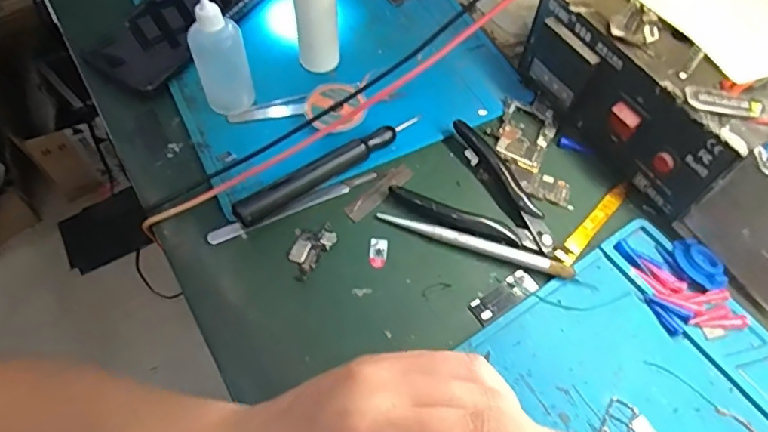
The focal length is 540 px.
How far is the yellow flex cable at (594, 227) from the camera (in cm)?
35.9
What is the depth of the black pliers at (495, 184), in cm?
36.1
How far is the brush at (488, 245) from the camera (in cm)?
34.8
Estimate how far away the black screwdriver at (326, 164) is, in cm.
36.6
